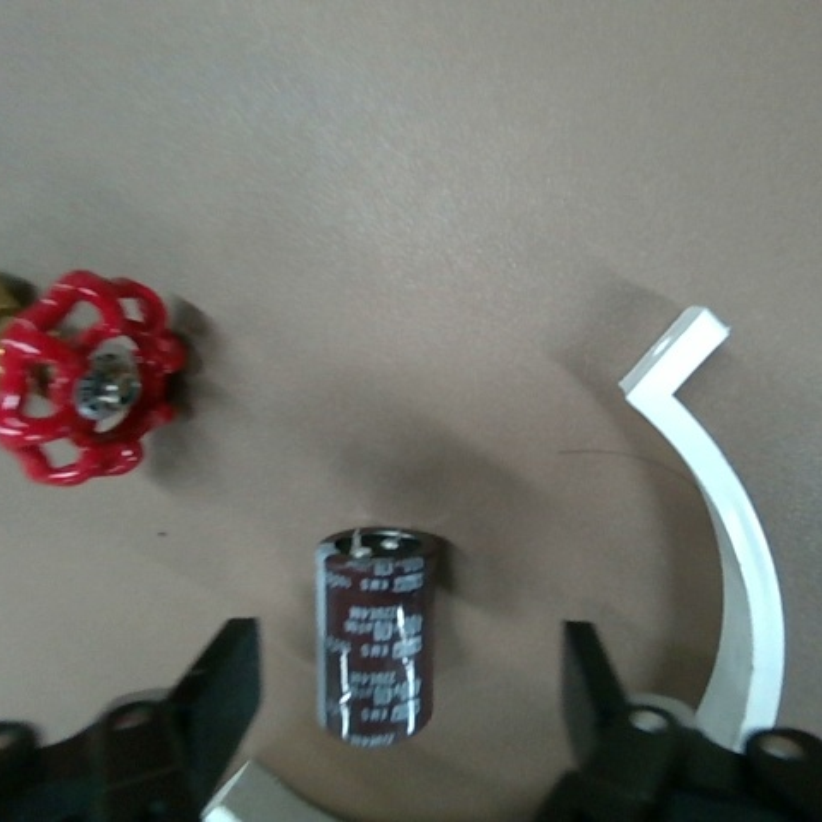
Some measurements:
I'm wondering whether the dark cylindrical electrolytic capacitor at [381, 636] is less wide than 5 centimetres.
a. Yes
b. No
a. Yes
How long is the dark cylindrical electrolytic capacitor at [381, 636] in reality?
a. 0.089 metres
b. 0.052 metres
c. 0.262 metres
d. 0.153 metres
b. 0.052 metres
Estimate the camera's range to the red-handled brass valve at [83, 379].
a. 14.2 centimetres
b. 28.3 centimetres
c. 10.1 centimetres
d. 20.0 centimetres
a. 14.2 centimetres
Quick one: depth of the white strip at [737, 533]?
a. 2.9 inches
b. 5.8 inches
b. 5.8 inches
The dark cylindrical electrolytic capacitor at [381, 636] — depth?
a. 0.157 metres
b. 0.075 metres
a. 0.157 metres
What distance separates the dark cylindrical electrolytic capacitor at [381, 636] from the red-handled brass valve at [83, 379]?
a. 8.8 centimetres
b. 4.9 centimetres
a. 8.8 centimetres
